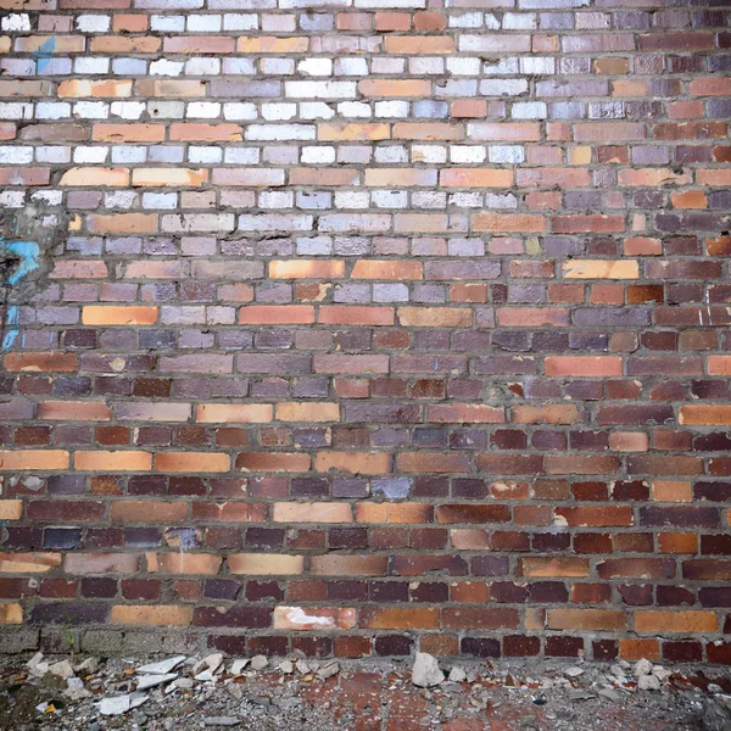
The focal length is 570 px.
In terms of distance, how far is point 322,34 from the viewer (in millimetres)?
2031

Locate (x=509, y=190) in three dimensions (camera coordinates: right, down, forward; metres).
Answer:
(0.51, -0.61, 1.99)

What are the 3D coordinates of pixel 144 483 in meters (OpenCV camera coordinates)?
(-0.75, 0.40, 1.93)

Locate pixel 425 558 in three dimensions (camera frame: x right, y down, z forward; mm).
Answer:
(201, 645, 1894)

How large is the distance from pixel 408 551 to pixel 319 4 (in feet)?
6.41

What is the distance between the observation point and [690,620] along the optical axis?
73.7 inches

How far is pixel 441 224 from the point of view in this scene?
198cm

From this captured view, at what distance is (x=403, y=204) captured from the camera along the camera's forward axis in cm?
199

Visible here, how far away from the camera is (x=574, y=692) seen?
5.79 feet

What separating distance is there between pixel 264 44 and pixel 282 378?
3.94 ft

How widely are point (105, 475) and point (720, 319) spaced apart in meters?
2.18

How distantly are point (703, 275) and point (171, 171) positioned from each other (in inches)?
74.8

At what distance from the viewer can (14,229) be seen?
2.01 meters

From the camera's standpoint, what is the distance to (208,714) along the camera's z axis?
5.48 feet

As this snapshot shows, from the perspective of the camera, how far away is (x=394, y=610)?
73.9 inches

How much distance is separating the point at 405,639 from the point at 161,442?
3.44 feet

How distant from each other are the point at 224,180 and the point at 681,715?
7.37ft

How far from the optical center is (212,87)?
203 cm
